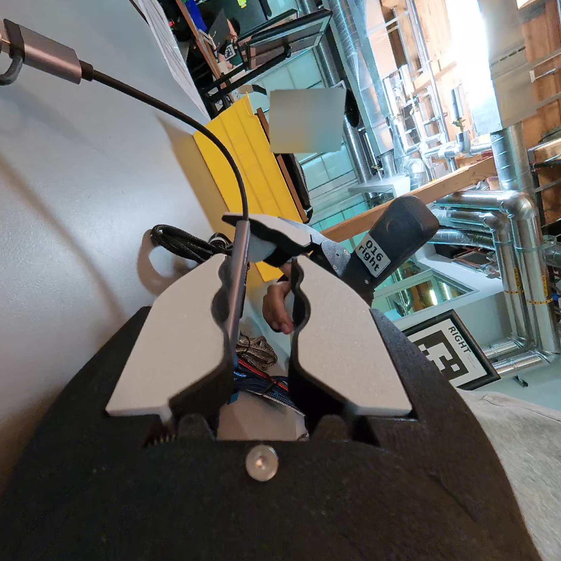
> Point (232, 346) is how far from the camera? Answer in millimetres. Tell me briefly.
Point (232, 346) appears at a camera distance of 122 mm.
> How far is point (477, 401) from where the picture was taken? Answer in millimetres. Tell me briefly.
Point (477, 401) is at a depth of 365 mm.
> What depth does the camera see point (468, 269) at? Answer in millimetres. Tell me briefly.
Seen from the camera, point (468, 269) lies at a depth of 3708 mm.
